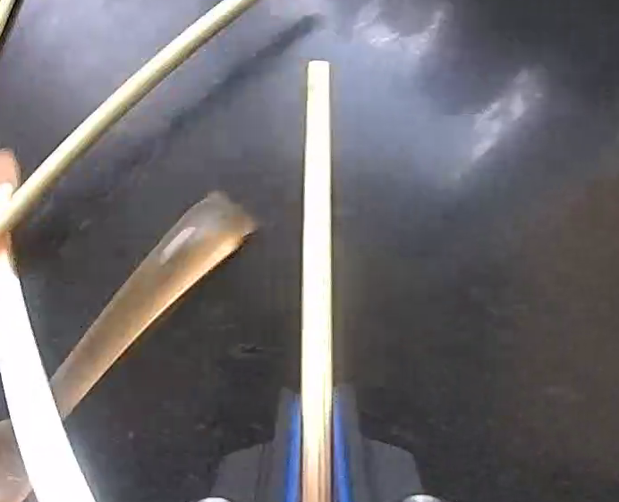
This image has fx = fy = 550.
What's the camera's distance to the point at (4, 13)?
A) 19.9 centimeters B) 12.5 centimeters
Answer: A)
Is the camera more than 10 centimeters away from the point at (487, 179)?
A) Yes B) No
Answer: A)
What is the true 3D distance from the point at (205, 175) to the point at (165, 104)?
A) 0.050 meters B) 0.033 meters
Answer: B)
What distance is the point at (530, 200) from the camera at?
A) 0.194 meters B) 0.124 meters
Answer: A)
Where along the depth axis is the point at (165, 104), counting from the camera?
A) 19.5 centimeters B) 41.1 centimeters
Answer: A)
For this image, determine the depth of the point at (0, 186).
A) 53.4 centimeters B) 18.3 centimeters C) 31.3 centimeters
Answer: B)
